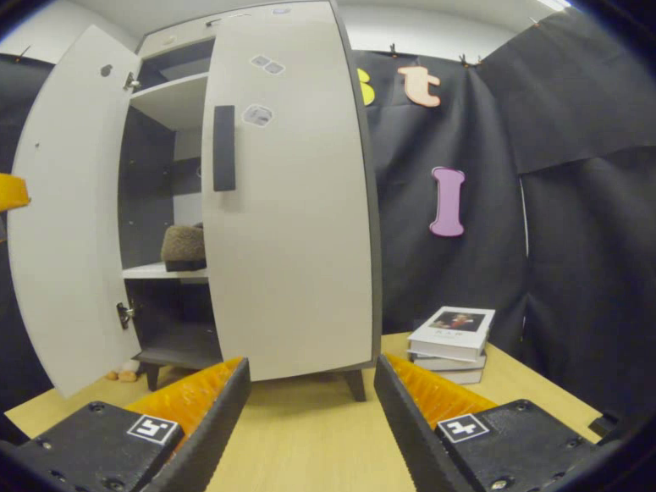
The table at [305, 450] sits 30.8 cm from the camera.
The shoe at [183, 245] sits 37.6 cm from the camera.
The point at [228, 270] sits 35.5 cm from the camera.
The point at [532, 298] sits 88.2 cm from the camera.
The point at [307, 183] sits 38.9 cm from the camera.
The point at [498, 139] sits 86.5 cm from the camera.
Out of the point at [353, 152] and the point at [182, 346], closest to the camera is the point at [353, 152].
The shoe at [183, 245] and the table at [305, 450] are 42.2 cm apart.
